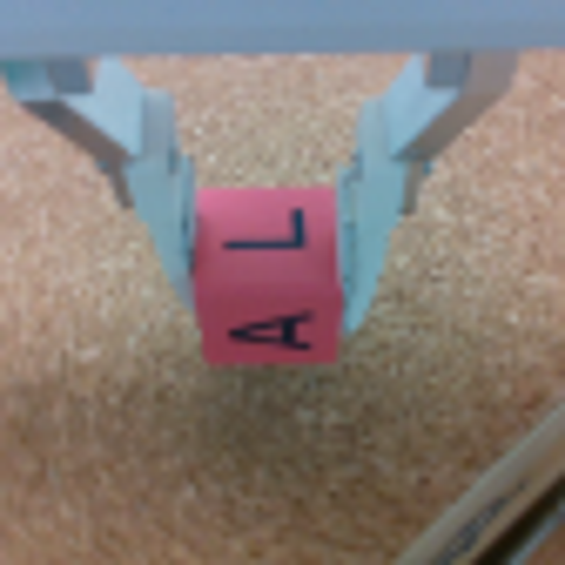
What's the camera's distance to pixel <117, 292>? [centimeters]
24.5 cm or so.
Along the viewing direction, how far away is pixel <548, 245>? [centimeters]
The depth is 24.9 cm.
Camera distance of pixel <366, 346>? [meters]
It's 0.229 m away.
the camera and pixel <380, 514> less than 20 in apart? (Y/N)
Y
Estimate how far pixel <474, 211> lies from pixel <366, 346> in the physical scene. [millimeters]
About 71 mm apart.
